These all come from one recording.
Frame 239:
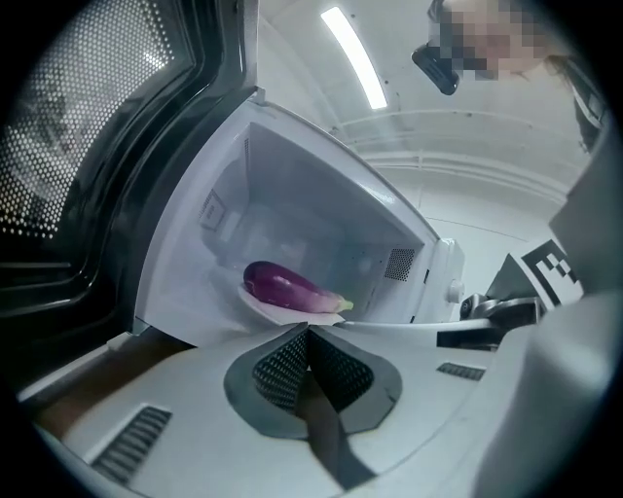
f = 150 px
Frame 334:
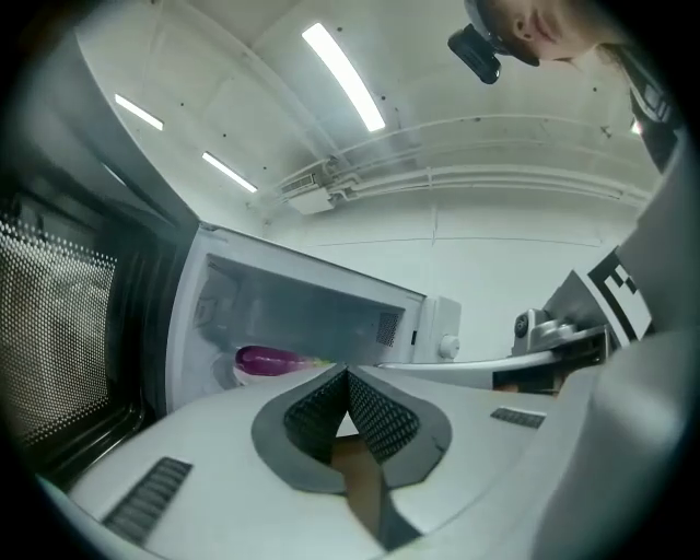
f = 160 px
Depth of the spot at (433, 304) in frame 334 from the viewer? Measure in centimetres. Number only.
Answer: 25.7
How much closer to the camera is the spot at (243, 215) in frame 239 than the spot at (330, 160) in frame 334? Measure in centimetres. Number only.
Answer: 167.9
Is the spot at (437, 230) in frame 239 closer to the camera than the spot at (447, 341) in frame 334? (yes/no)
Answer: No.
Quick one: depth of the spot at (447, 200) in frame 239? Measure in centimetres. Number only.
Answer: 166.5
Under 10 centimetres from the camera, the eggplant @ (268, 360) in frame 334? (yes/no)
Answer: No.
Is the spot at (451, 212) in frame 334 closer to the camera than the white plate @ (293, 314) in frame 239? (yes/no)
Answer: No.
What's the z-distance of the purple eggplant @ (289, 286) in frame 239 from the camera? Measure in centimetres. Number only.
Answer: 15.2
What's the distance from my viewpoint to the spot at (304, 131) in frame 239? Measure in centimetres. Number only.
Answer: 12.3
